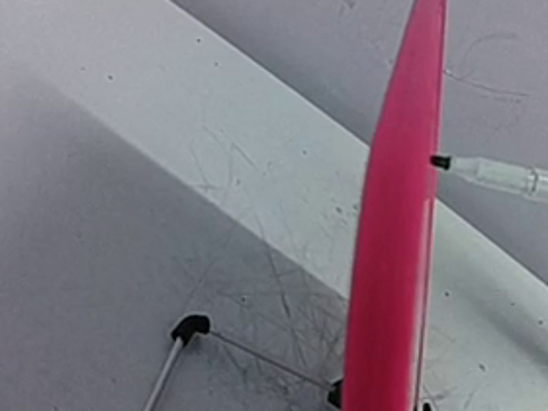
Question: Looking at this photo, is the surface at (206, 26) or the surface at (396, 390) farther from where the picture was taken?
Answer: The surface at (206, 26)

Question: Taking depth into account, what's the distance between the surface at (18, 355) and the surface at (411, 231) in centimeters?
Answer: 28.9 cm

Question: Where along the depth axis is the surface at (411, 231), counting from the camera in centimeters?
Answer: 6.4 cm

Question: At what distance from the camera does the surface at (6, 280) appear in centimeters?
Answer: 33.6 cm

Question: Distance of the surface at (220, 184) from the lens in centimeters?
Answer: 50.8 cm

